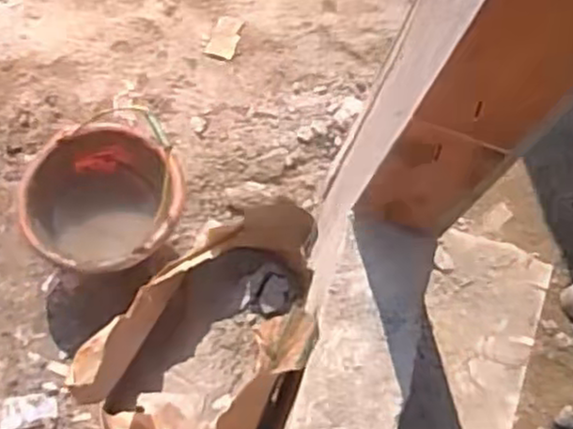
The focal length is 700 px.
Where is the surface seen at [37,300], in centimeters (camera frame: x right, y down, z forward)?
(-48.3, 16.6, 130.2)

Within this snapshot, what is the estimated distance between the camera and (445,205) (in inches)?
34.54

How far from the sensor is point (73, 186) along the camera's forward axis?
1.306 meters

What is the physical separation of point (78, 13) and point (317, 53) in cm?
52.9

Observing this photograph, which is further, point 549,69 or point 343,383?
point 343,383

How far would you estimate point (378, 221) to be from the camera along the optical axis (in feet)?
3.082

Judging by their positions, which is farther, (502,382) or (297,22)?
(297,22)

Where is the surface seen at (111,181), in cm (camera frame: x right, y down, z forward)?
(-33.5, -6.2, 131.9)

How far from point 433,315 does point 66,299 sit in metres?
0.715

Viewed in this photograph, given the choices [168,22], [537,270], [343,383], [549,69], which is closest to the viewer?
[549,69]

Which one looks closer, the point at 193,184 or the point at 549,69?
the point at 549,69

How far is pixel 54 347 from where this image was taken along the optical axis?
4.185ft

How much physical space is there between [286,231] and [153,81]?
731mm

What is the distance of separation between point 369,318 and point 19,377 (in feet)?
2.362

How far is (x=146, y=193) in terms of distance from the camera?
4.294ft

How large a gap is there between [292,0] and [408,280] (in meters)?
0.869

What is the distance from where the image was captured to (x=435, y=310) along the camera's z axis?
1.376m

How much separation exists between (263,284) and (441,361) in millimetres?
555

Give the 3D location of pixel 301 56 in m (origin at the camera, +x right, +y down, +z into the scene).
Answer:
(0.027, -0.332, 1.539)

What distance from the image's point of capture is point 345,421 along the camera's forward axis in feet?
2.820

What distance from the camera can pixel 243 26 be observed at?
5.089 feet

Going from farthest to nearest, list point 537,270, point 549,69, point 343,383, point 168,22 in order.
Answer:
point 168,22, point 537,270, point 343,383, point 549,69

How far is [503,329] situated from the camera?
134.9cm
